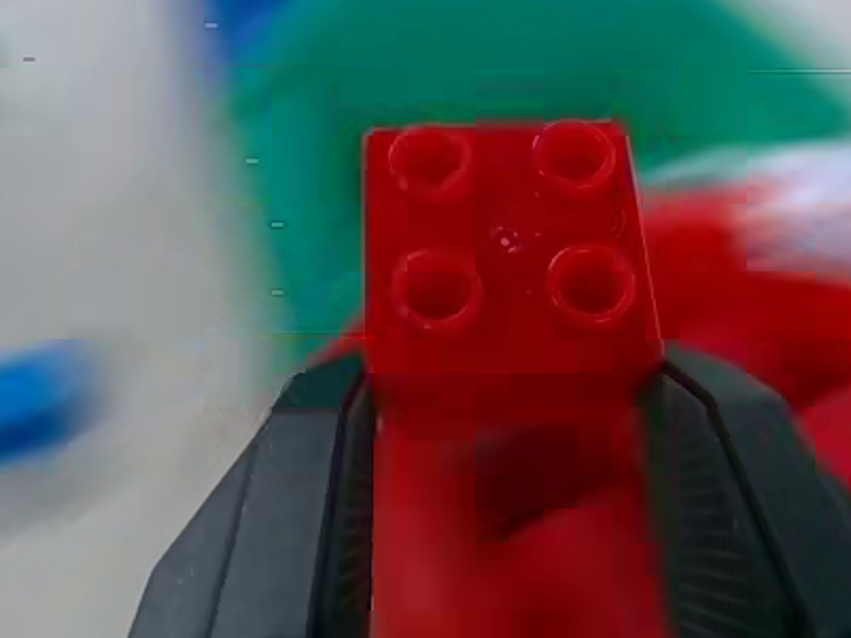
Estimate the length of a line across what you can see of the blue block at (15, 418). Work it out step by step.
Real span ≈ 2.5 cm
Opposite edges: (0, 359), (26, 457)
Span in the image = √((26 - 0)² + (457 - 359)²) = 101 px
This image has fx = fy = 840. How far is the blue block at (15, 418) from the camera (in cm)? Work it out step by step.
Depth = focal length · real span / span in the image = 840 · 2.5 / 101 = 20.8 cm
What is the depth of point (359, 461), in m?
0.076
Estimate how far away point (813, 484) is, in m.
0.067
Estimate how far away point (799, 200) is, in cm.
19.3
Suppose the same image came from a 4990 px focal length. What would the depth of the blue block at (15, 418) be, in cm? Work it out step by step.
Depth = focal length · real span / span in the image = 4990 · 2.5 / 101 = 123.5 cm
